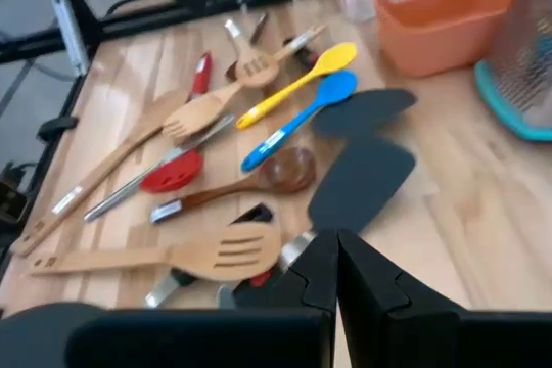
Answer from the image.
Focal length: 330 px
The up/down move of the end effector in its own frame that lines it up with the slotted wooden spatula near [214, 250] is 112 millimeters down.
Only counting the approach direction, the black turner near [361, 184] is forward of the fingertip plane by 229 millimeters.
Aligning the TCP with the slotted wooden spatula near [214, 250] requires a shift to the left.
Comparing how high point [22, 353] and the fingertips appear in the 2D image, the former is lower.
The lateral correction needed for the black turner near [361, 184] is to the right.
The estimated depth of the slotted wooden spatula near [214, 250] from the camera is 312 millimeters.
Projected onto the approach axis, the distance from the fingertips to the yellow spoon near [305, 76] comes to 395 millimeters.
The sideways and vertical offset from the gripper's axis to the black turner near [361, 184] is 48 millimeters right and 65 millimeters down.
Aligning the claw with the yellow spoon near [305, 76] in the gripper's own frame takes 11 millimeters left and 36 millimeters up.
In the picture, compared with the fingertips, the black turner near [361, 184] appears higher.
